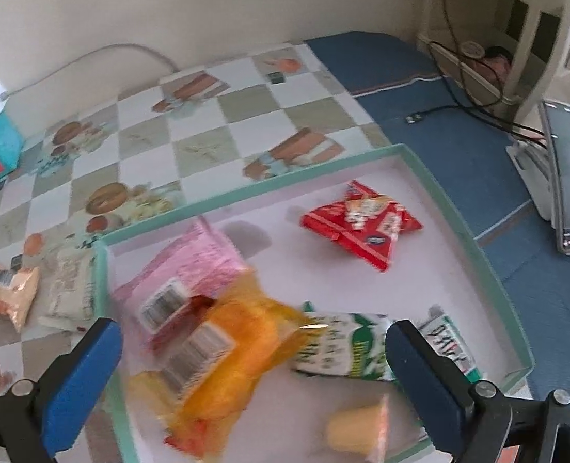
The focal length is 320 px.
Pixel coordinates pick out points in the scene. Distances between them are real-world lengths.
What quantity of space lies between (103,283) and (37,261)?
0.392 feet

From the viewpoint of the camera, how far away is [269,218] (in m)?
0.28

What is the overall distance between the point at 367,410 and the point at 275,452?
0.238ft

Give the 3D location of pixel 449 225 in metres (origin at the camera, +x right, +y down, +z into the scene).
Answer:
(0.145, -0.004, 0.251)

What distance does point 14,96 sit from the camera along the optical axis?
31.1cm

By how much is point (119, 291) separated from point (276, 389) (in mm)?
136

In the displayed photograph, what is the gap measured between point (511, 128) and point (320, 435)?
0.42 m

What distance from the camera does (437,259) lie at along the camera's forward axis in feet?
0.82

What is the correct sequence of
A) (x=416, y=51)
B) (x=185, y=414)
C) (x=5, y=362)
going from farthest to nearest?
(x=416, y=51), (x=5, y=362), (x=185, y=414)

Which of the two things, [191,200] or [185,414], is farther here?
[191,200]

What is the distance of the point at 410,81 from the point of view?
38.5 centimetres

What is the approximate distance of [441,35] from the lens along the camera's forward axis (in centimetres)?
46.8

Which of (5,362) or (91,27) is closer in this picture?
(5,362)

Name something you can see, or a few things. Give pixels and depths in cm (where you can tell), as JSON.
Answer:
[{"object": "pink packet", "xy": [194, 272], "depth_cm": 21.1}, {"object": "blurred orange bag", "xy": [230, 349], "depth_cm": 15.5}, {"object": "red packet", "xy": [364, 223], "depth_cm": 22.5}, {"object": "jelly cup", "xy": [359, 427], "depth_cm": 16.1}, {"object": "holder", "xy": [533, 179]}, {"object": "green-rimmed tray", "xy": [246, 194], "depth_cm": 26.5}]

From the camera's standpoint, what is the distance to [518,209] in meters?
0.28

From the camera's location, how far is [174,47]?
1.265ft

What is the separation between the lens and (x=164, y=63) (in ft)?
1.31

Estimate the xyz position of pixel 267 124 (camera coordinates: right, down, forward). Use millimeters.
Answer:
(-18, -120, 341)
